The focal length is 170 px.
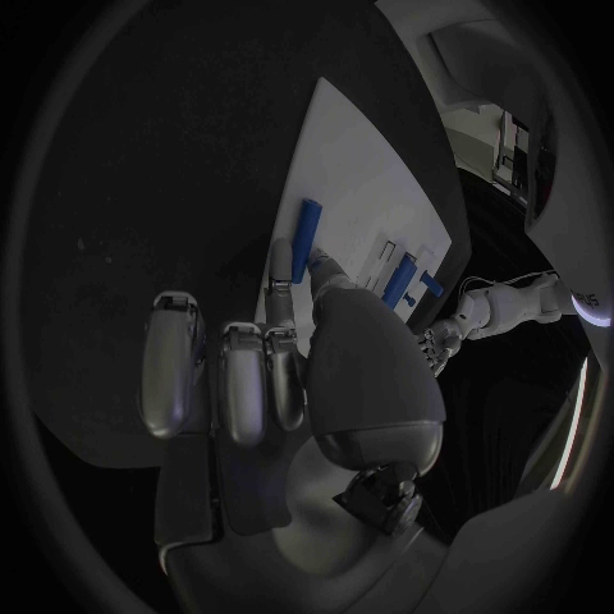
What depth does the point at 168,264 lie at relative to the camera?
0.312 feet

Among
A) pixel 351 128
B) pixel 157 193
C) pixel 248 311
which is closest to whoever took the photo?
pixel 157 193

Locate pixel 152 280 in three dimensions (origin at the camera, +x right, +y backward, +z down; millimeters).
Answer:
(-105, -94, -14)

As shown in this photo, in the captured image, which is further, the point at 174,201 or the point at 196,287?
the point at 196,287

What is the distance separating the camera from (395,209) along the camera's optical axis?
16.3cm

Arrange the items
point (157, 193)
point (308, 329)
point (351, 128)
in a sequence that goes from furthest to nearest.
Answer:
point (308, 329) → point (351, 128) → point (157, 193)

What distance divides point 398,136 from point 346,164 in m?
0.07

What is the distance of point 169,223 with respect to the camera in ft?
0.27

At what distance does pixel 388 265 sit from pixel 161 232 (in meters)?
0.22

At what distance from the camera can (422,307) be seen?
1.333 feet

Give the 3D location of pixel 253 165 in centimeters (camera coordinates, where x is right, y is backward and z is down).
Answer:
(-3.0, -9.1, -7.0)

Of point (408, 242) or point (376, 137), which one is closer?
point (376, 137)

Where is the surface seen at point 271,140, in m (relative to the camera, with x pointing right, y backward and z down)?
(-0.019, -0.087, -0.082)

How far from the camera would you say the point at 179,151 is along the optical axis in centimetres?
6.7

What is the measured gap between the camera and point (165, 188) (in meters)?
0.07

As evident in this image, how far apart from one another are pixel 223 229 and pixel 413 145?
0.20 meters

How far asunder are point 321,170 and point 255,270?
7.8 cm

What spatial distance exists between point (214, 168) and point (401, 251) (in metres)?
0.20

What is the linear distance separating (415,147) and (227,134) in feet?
0.59

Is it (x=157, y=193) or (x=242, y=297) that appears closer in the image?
(x=157, y=193)

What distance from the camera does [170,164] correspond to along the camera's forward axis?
68 millimetres

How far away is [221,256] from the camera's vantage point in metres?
0.11

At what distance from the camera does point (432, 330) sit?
40.1 centimetres
